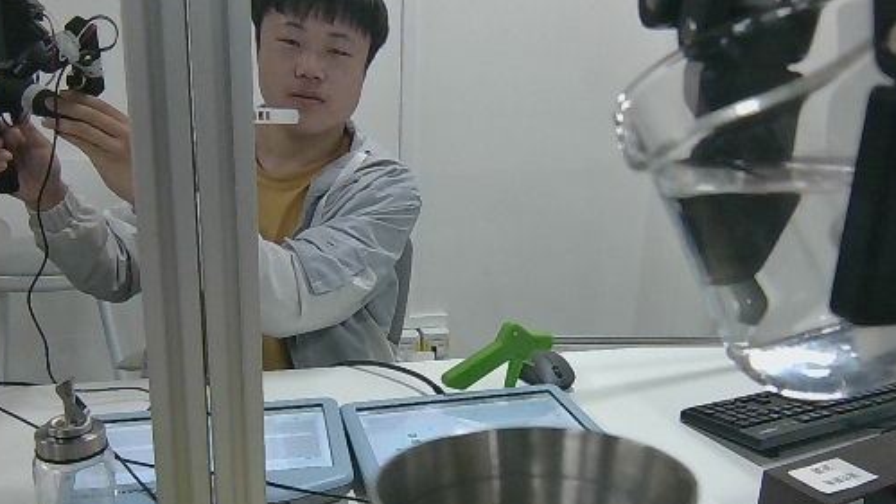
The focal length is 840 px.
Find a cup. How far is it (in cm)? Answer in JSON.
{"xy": [742, 124], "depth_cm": 16.5}
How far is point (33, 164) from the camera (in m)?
1.04
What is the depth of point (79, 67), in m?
1.00
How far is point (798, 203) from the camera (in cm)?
15.5
